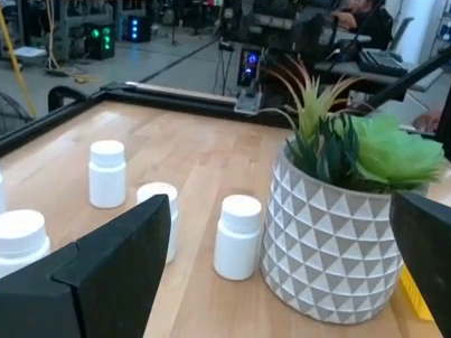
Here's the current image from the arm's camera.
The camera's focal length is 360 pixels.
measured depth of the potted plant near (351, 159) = 26.5 cm
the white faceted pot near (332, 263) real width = 11.8 cm
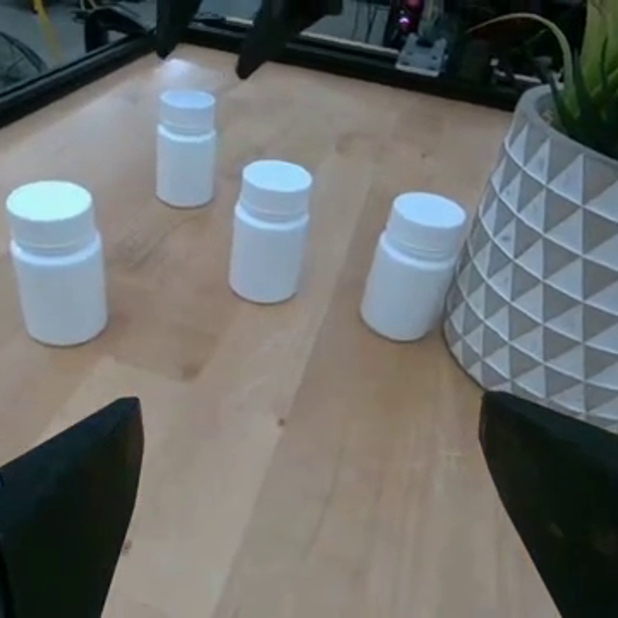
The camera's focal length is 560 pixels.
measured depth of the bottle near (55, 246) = 23.7 cm
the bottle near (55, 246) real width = 3.7 cm
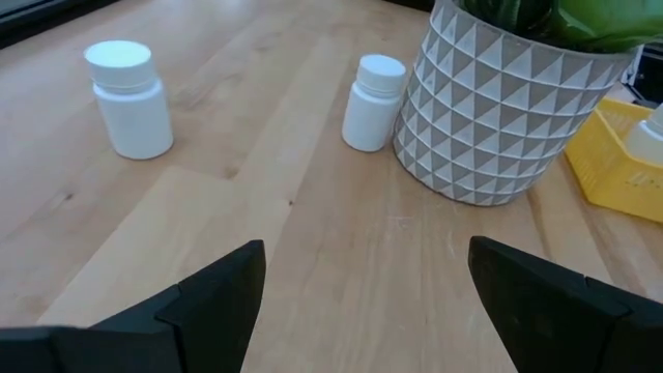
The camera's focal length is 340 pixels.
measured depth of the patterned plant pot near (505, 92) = 20.1 cm
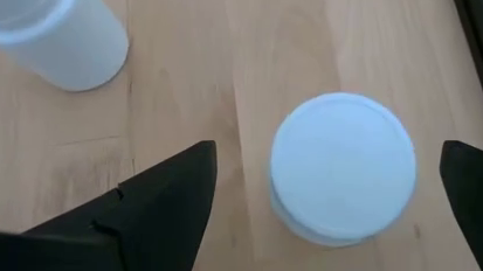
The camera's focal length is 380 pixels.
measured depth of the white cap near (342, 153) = 10.4 cm
